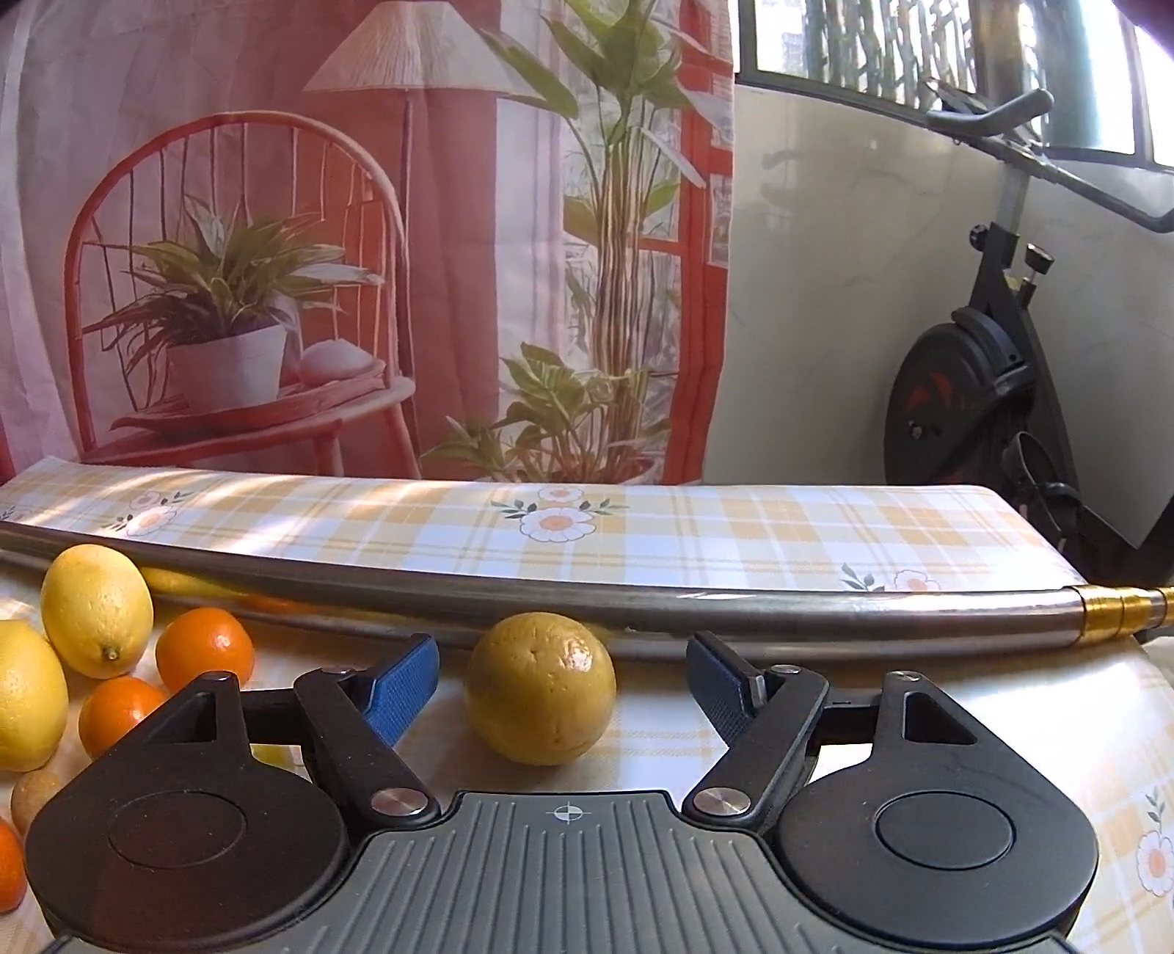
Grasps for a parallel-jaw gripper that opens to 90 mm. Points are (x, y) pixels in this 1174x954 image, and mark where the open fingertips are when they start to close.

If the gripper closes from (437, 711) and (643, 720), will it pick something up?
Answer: Yes

